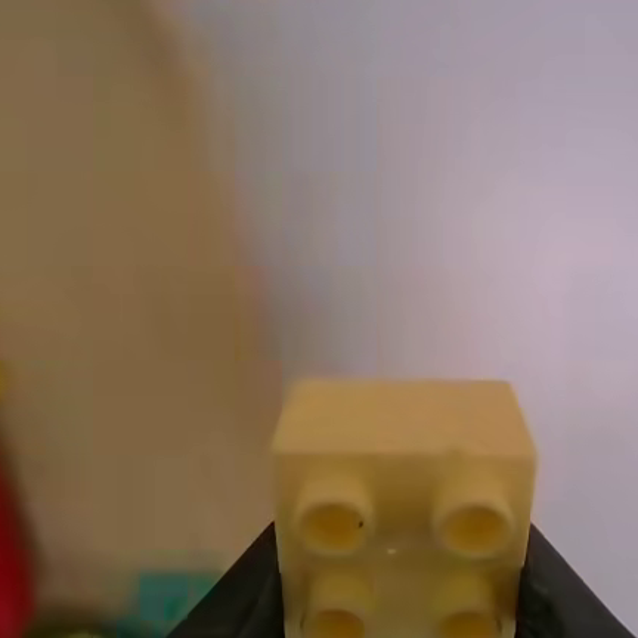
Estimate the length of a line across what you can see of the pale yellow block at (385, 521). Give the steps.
True size ≈ 3.3 cm
Edges: (276, 521), (527, 521)
Size in the image = 527 - 276 = 251 px
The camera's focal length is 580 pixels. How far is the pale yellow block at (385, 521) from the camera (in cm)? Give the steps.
Depth = focal length * true size / size in the image = 580 * 3.3 / 251 = 7.6 cm
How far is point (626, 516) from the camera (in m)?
0.166
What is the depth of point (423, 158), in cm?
13.5
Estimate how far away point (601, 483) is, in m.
0.163
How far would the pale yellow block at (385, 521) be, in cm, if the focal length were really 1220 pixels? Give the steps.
Depth = focal length * true size / size in the image = 1220 * 3.3 / 251 = 16.0 cm
